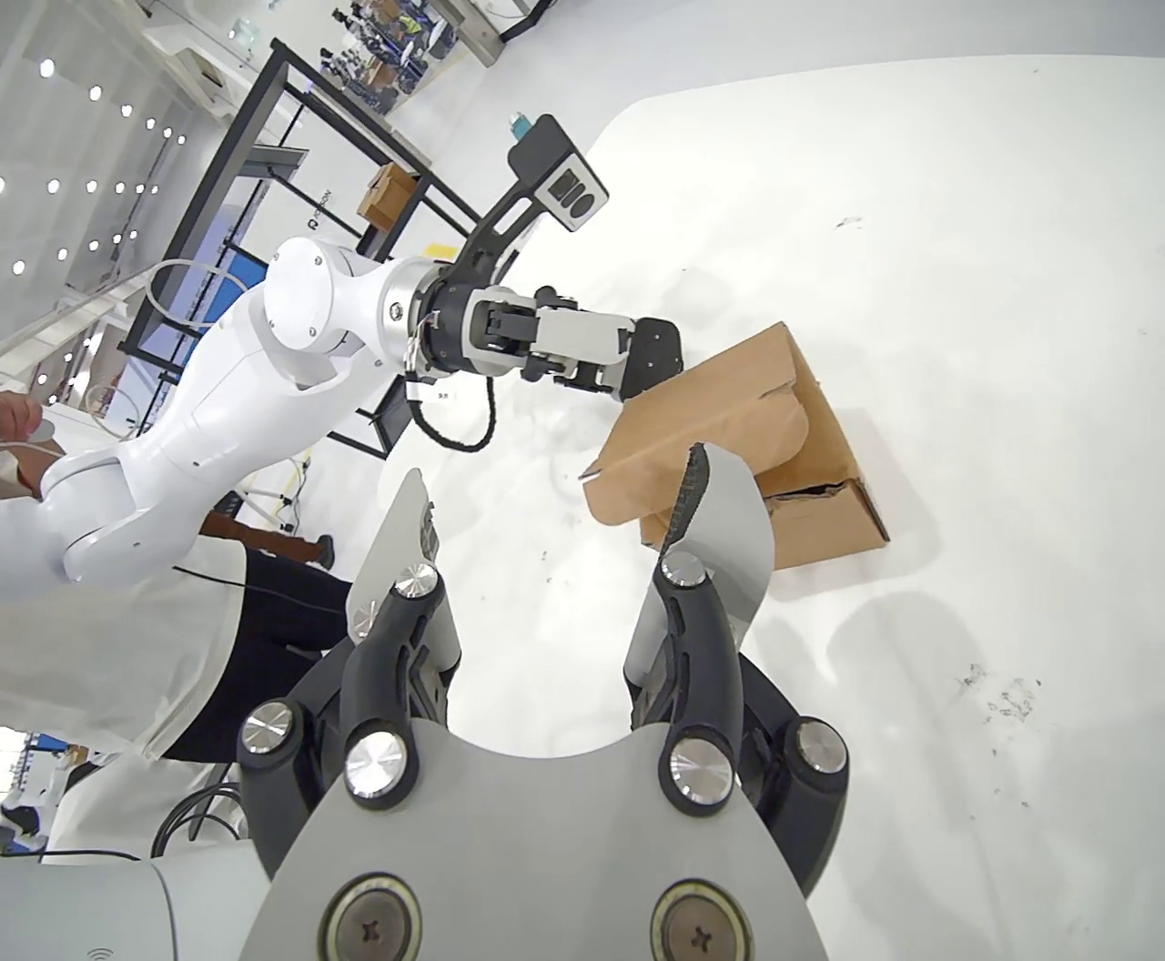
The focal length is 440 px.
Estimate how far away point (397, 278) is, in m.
0.28
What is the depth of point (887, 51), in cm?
109.5
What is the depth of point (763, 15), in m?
1.53
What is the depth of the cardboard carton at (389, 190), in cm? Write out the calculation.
Real span ≈ 16.3 cm
Edge pixels: (371, 223), (402, 168)
Apparent span = √((402 − 371)² + (223 − 168)²) = 63 px
Distance = focal length × real span / apparent span = 440 × 16.3 / 63 = 113.8 cm
